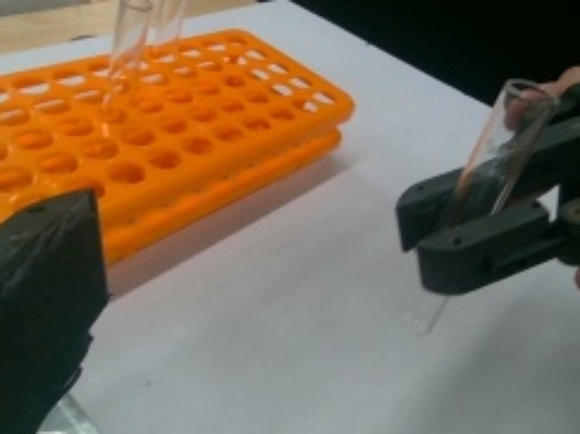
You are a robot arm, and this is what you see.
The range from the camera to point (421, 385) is 256 mm.
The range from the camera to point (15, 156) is 240 mm.
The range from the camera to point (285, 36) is 536 mm.
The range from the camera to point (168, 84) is 318 mm.
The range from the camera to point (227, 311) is 264 mm.
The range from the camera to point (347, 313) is 280 mm.
